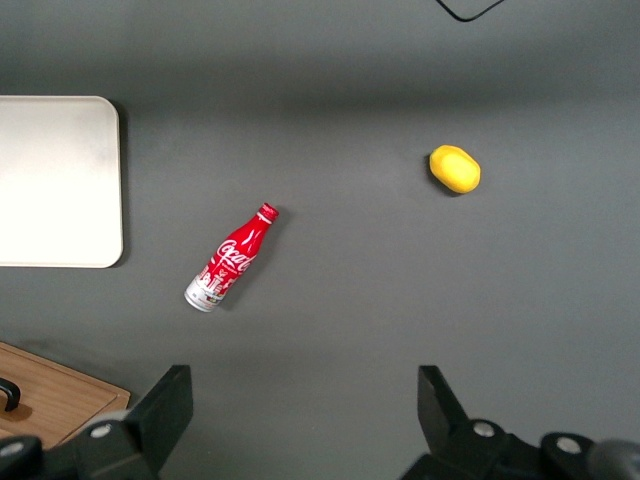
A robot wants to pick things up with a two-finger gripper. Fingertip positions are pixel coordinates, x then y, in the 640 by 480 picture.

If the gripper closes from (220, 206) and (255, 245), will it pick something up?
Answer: No

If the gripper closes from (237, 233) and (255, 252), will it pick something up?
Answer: No

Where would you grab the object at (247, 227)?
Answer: [[217, 242], [253, 272]]

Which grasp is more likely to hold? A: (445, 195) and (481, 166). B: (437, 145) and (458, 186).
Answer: A

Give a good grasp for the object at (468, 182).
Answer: [[435, 187], [469, 152]]

